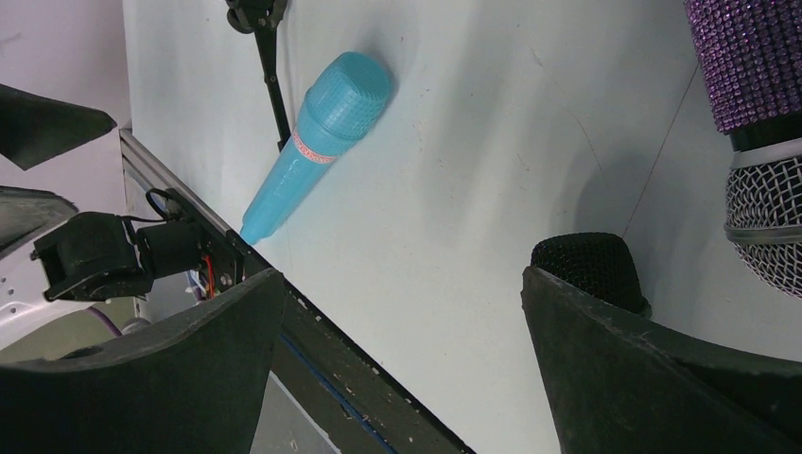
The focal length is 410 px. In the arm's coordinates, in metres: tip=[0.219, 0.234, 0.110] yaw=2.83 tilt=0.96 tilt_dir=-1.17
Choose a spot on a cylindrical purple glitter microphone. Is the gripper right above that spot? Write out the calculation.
Cylindrical purple glitter microphone: pixel (747, 30)
Going straight down, the gripper lands at: (526, 232)
Offset right in the image ≈ 0.084 m
Offset up in the image ≈ 0.079 m
Image right, in the arm's axes = (cos(yaw), sin(yaw)) = (cos(2.83), sin(2.83)) = (-0.952, 0.307)
Image up, in the arm's axes = (-sin(yaw), cos(yaw)) = (-0.307, -0.952)
Move = offset right × image right + offset up × image up = 0.084 × (-0.952, 0.307) + 0.079 × (-0.307, -0.952) = (-0.104, -0.049) m
Target = tip + move = (0.219, 0.234) + (-0.104, -0.049) = (0.115, 0.185) m
Distance to move = √((-0.104)² + (-0.049)²) = 0.115 m
Lined up (within 0.02 m)? 0.115 ≥ 0.02, so no
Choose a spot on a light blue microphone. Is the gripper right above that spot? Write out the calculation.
Light blue microphone: pixel (346, 98)
Going straight down, the gripper lands at: (526, 232)
Offset right in the image ≈ -0.094 m
Offset up in the image ≈ 0.072 m
Image right, in the arm's axes = (cos(yaw), sin(yaw)) = (cos(2.83), sin(2.83)) = (-0.952, 0.307)
Image up, in the arm's axes = (-sin(yaw), cos(yaw)) = (-0.307, -0.952)
Move = offset right × image right + offset up × image up = -0.094 × (-0.952, 0.307) + 0.072 × (-0.307, -0.952) = (0.067, -0.097) m
Target = tip + move = (0.219, 0.234) + (0.067, -0.097) = (0.286, 0.137) m
Distance to move = √(0.067² + (-0.097)²) = 0.118 m
Lined up (within 0.02 m)? 0.118 ≥ 0.02, so no
